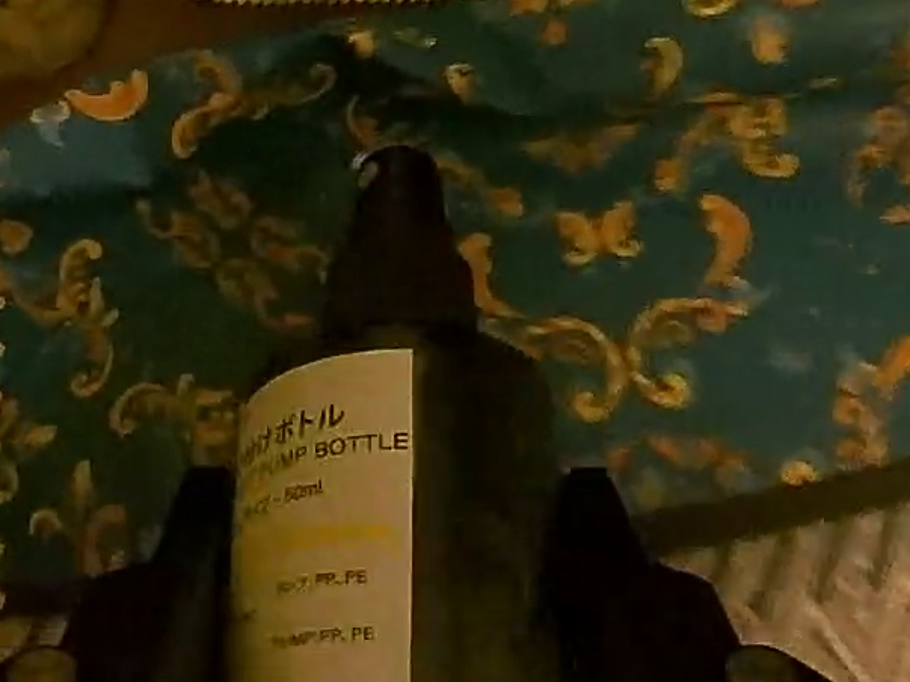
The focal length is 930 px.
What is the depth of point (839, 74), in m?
0.125
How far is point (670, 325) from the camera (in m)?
0.144
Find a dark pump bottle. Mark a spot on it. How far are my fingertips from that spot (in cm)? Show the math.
Where the fingertips would meet: at (396, 522), depth: about 12.9 cm
Dark pump bottle: at (393, 642), depth: about 8.5 cm
Ahead = object depth - fingertip depth = 8.5 - 12.9 = -4.4 cm
Right of the fingertips: about -0.1 cm
Down from the fingertips: about 0.0 cm
Total distance = sqrt(ahead^2 + right^2 + down^2) = sqrt((-4.4)^2 + (-0.1)^2 + 0.0^2) = 4.4 cm
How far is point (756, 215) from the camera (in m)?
0.147
